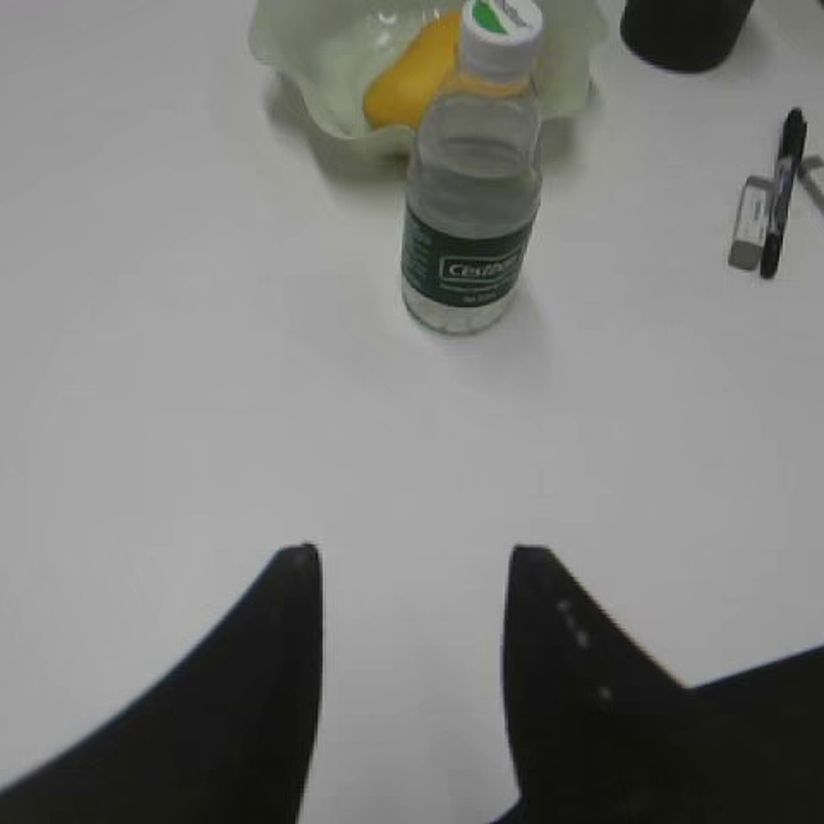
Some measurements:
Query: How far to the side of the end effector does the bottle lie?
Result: right 3.0 cm
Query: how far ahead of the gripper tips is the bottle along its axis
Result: 26.1 cm
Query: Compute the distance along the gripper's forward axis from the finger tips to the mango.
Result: 40.5 cm
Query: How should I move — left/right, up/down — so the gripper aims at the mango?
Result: left 0.2 cm / up 5.0 cm
